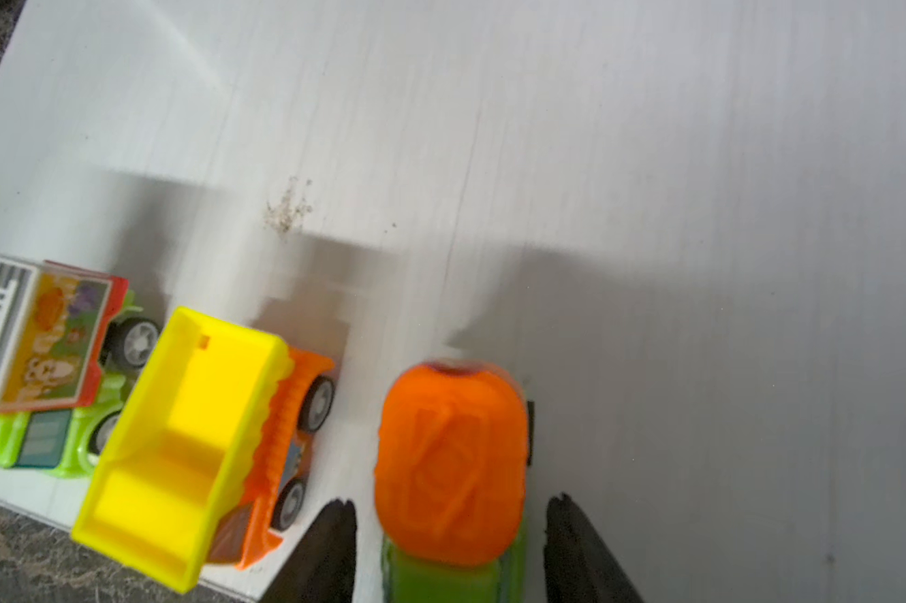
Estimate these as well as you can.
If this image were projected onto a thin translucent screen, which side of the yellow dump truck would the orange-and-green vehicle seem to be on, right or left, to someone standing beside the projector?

right

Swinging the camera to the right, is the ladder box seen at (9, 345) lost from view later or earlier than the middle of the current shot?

earlier

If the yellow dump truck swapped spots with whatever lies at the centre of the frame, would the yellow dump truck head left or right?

right

